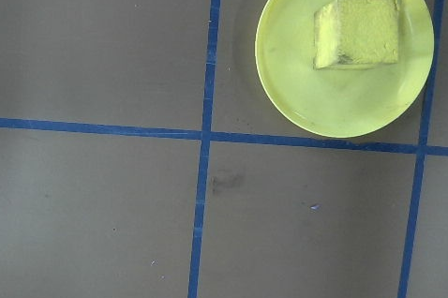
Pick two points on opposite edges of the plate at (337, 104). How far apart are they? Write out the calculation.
Actual size ≈ 18.4 cm
Opposite edges: (255, 45), (433, 45)
Size in the image = 433 - 255 = 178 px
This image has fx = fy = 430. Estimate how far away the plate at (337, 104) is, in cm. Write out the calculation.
Distance = focal length × actual size / size in the image = 430 × 18.4 / 178 = 44.4 cm
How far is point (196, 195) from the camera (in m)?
0.477
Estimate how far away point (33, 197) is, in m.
0.475
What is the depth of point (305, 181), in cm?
47.7
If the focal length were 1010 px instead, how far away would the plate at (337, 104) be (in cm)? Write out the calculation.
Distance = focal length × actual size / size in the image = 1010 × 18.4 / 178 = 104.4 cm
